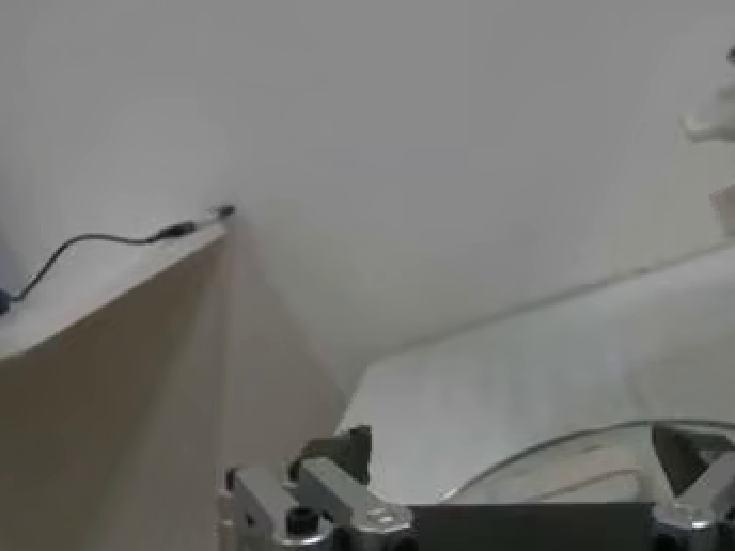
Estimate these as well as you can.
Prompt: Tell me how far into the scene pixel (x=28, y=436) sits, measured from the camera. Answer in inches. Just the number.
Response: 38.0

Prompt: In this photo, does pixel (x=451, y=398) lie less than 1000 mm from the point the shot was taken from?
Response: Yes

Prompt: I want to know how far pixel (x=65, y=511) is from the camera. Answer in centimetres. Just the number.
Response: 98.8

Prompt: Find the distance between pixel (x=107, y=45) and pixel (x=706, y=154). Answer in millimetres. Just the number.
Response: 640

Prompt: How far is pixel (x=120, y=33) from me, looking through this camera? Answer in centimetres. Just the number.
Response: 78.5

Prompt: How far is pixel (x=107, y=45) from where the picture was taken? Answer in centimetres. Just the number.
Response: 79.2

